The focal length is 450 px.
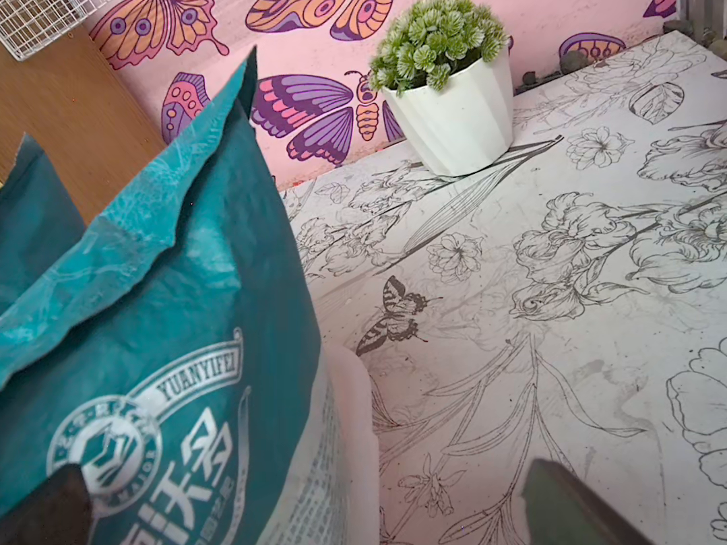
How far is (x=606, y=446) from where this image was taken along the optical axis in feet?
1.001

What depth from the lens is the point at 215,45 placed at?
0.578 meters

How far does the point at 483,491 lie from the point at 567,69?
0.525m

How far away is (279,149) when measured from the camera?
2.259 feet

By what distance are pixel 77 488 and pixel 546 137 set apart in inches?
21.20

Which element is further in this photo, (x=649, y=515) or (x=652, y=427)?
(x=652, y=427)

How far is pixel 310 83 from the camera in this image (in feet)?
2.035

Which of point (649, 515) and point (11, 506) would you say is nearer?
point (11, 506)

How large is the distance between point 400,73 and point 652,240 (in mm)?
253

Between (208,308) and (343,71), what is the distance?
56.5 cm

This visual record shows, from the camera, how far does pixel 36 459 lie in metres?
0.091

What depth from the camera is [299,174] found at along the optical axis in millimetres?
718

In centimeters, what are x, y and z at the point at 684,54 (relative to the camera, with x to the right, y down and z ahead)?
(34.2, -22.2, 52.0)

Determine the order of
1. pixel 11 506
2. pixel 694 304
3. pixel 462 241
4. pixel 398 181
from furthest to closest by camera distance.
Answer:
pixel 398 181, pixel 462 241, pixel 694 304, pixel 11 506

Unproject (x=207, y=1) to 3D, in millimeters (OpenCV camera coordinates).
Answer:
(-203, -328, 541)

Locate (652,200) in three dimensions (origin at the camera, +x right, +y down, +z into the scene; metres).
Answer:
(0.240, -0.059, 0.413)

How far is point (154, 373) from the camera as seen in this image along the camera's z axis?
10.6 cm

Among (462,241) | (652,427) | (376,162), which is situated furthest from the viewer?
(376,162)

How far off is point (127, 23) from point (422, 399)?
56.8 cm

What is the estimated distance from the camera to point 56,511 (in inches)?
3.22

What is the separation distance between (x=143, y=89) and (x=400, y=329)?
49.7 centimetres

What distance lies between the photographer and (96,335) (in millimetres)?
103
